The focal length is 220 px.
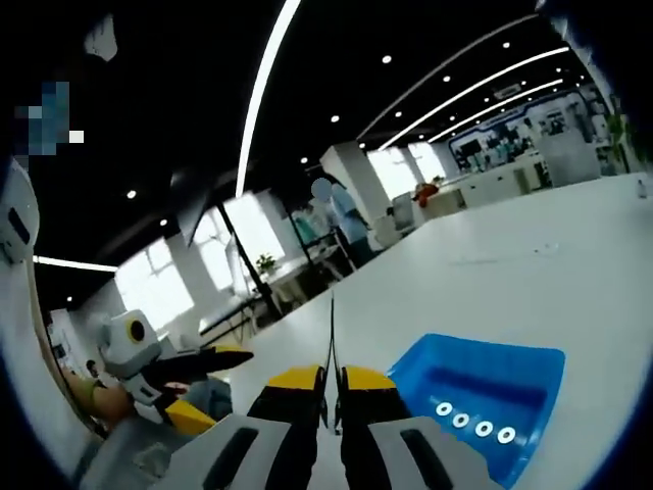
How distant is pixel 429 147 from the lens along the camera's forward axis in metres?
5.339

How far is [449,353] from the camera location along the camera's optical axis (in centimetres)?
19.5

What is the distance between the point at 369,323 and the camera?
428 millimetres

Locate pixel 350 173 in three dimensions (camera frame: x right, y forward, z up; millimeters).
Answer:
(389, 3785, 1657)

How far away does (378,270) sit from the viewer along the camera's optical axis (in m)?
0.748

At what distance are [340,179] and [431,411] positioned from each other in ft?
13.820

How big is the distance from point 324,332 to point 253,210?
4.207 metres

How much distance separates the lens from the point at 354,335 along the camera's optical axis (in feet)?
1.340

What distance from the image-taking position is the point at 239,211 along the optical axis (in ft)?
13.333

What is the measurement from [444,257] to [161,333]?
4741 millimetres

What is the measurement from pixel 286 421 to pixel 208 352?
21.5cm

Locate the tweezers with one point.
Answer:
(332, 342)

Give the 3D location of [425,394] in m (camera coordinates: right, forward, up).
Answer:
(0.107, 0.190, -0.148)

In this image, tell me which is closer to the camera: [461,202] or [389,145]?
[461,202]

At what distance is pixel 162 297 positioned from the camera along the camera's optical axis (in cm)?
328.0

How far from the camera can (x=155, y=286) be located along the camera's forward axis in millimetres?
3231

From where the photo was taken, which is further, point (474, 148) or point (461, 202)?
point (474, 148)
